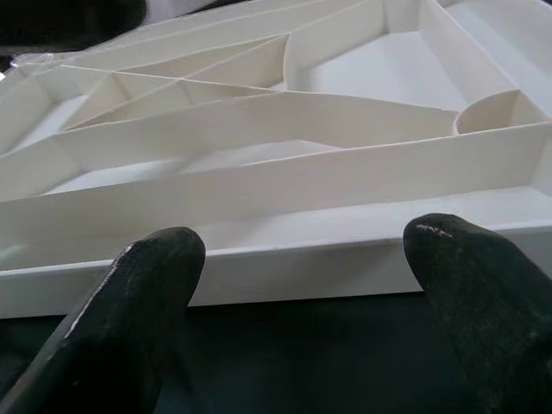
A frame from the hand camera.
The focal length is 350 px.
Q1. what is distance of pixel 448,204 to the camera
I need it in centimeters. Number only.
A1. 14.8

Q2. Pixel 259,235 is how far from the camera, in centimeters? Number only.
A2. 16.2

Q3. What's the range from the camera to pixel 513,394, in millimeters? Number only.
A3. 59

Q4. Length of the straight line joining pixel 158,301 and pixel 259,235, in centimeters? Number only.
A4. 9.3

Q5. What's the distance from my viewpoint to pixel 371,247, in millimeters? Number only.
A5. 103

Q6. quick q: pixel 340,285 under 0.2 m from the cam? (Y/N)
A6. Y

